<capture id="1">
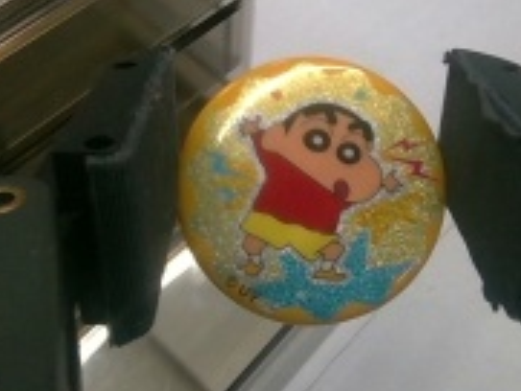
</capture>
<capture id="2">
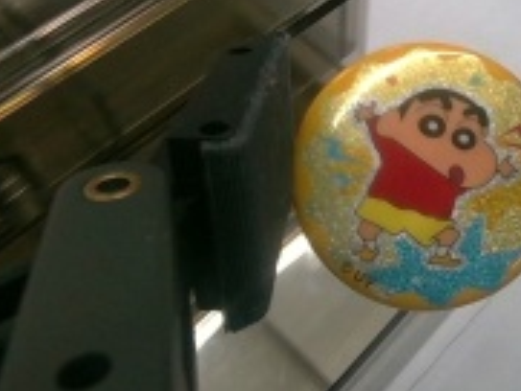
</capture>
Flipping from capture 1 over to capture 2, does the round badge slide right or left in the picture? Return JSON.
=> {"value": "right"}
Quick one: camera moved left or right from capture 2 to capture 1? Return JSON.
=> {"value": "right"}
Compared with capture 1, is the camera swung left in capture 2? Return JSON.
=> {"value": "yes"}
